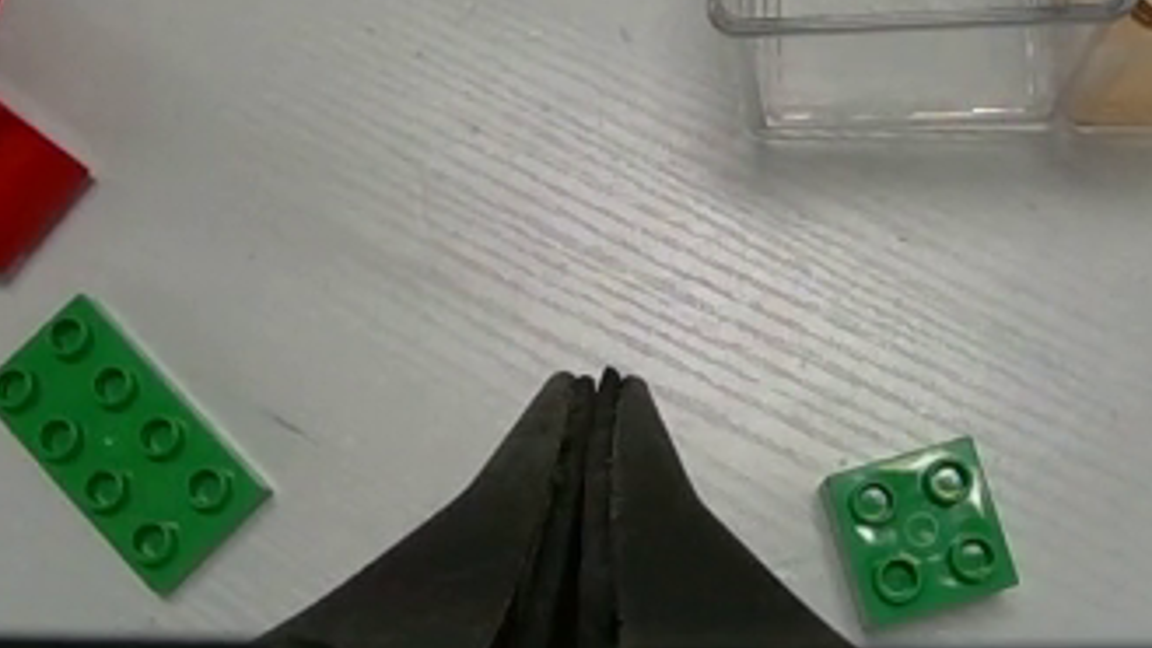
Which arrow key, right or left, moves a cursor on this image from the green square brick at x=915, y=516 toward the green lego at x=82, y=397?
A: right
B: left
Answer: B
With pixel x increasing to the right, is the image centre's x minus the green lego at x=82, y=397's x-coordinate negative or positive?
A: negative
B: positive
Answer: B
